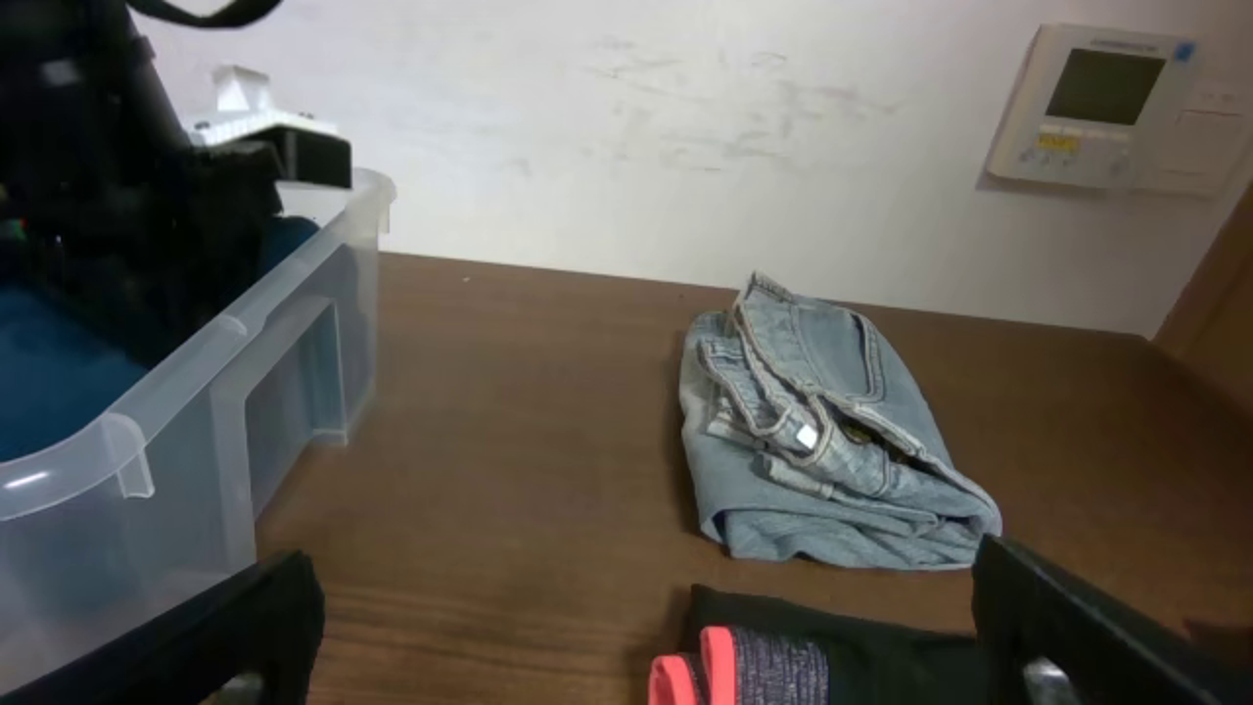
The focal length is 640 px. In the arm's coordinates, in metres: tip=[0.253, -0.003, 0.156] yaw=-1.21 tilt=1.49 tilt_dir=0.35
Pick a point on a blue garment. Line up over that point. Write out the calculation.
Blue garment: pixel (829, 480)
Spot straight below the gripper: below the picture
Error right in the picture ≈ 0.119 m
Error up in the picture ≈ 0.182 m
Picture right, in the arm's axes = (cos(yaw), sin(yaw)) = (cos(-1.21), sin(-1.21)) = (0.353, -0.936)
Picture up, in the arm's axes = (-sin(yaw), cos(yaw)) = (0.936, 0.353)
Move = error right × picture right + error up × picture up = 0.119 × (0.353, -0.936) + 0.182 × (0.936, 0.353) = (0.212, -0.047) m
New position = tip + move = (0.253, -0.003) + (0.212, -0.047) = (0.465, -0.050) m
Length of the move = √(0.212² + (-0.047)²) = 0.217 m
Lined up before the move (within 0.02 m)? 0.217 ≥ 0.02, so no
